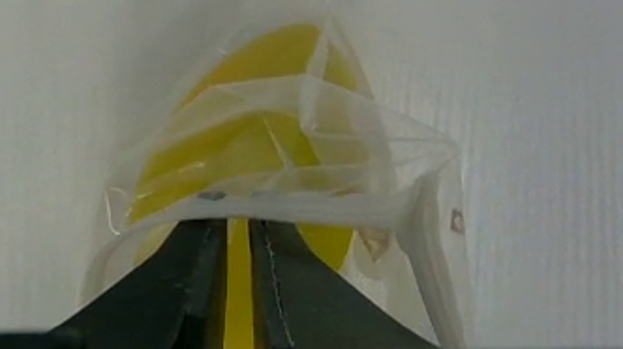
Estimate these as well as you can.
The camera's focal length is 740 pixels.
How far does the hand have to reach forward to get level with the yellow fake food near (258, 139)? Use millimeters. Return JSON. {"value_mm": 51}
